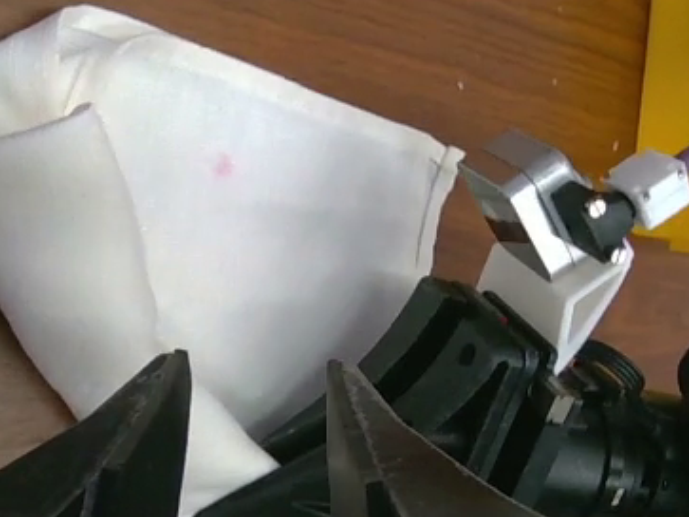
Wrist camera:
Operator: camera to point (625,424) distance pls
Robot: 10.6 inches
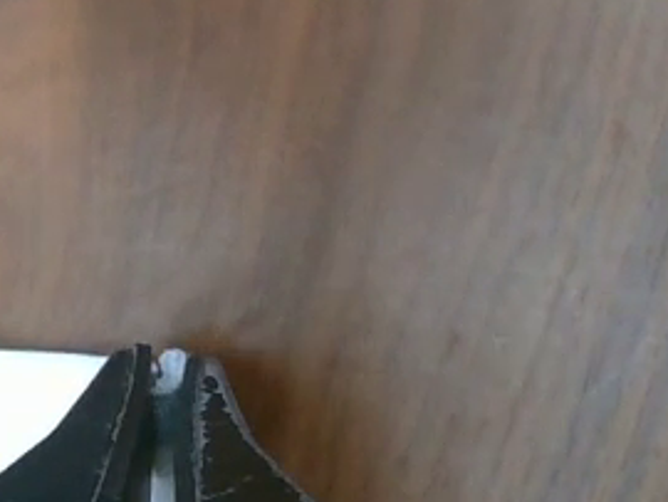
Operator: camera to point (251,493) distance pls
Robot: 3.6 inches
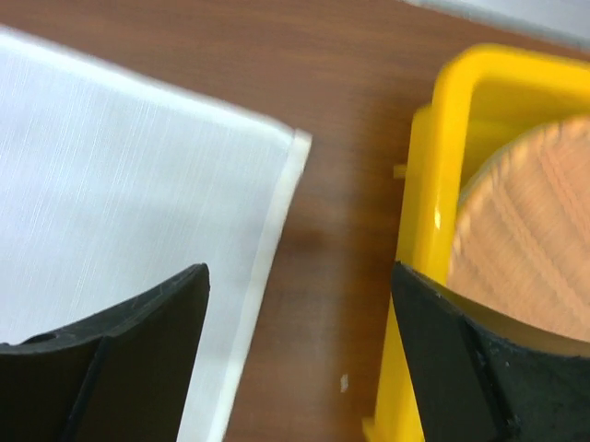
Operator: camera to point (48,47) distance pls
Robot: 6.7 inches
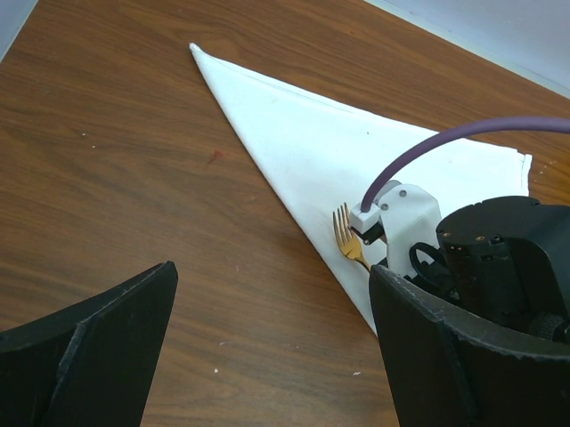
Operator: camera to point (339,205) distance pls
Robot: 16.0 inches
